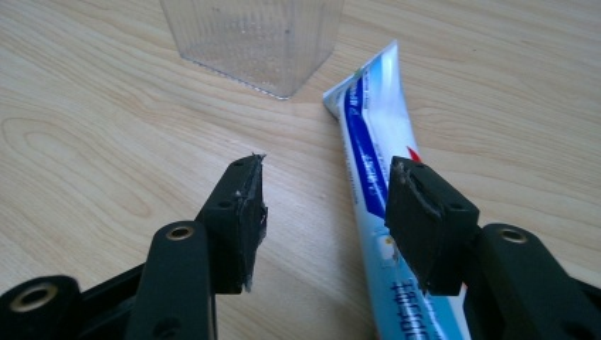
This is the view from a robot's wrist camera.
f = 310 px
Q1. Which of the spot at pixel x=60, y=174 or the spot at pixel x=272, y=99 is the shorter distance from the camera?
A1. spot at pixel x=60, y=174

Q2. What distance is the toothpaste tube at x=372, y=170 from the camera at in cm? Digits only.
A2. 13.7

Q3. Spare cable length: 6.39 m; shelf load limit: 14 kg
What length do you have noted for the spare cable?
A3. The spare cable is 6.39 m long.

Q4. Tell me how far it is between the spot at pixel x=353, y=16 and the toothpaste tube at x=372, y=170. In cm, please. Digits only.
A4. 20.7

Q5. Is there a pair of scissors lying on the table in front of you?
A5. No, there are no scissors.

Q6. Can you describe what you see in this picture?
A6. Two black gripper fingers reach over a light wood-grain surface, with a blue and white tube by the right finger and part of a clear plastic container at the top.

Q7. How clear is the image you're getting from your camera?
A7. The image is a little soft and grainy, but the main objects are still easy to make out.

